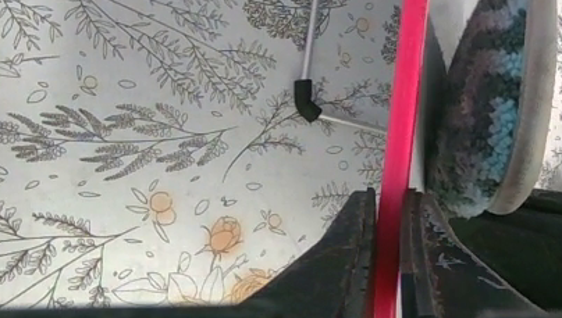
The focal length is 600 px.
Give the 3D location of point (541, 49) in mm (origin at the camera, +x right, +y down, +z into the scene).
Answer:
(58, -25, 125)

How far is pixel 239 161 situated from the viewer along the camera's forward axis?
0.339 meters

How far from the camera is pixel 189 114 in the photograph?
0.329 m

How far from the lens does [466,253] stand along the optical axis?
0.317 ft

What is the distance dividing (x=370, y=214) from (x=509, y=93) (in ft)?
0.137

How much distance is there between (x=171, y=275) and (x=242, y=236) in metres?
0.041

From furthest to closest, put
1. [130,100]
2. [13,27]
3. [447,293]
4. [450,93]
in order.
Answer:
[130,100]
[13,27]
[450,93]
[447,293]

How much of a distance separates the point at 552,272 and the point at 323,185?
210mm

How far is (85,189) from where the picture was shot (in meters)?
0.307

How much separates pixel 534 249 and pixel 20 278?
0.231 m

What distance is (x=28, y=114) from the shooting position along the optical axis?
0.297 m

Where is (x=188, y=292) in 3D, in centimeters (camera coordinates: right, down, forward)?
(-4.5, 6.8, 32.7)

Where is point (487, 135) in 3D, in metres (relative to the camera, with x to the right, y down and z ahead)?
(0.047, -0.005, 0.131)

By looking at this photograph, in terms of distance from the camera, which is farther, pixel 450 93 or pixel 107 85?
pixel 107 85

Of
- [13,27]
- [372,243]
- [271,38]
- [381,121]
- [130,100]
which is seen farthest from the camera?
[381,121]

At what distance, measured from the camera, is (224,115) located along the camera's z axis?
0.336 meters

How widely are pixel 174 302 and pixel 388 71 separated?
18.8 centimetres

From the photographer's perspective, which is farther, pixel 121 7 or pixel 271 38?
pixel 271 38

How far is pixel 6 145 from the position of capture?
0.963 feet

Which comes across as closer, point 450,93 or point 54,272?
point 450,93

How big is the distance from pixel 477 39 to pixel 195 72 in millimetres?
214

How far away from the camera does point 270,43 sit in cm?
34.9

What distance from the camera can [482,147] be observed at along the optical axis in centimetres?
13.4
